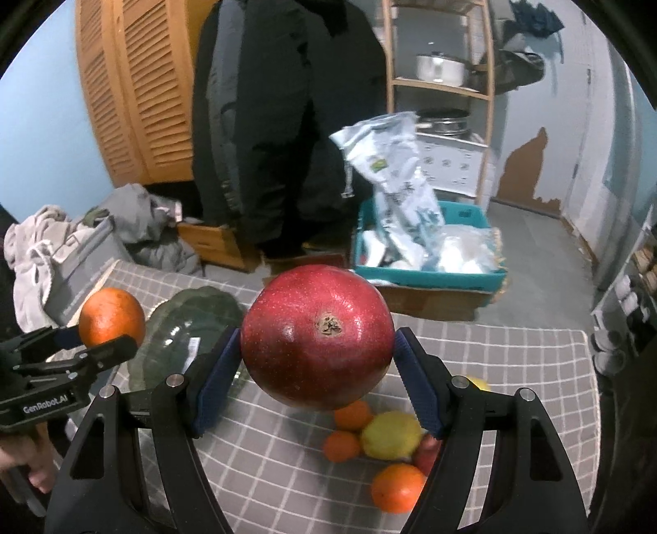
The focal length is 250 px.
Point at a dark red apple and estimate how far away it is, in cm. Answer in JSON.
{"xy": [318, 332], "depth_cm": 8.8}
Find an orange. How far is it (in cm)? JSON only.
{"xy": [341, 445], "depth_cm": 23.6}
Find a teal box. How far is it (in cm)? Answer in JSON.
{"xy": [457, 214], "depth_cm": 63.7}
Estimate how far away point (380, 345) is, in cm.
9.5
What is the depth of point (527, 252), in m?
0.977
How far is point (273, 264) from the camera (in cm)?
91.4
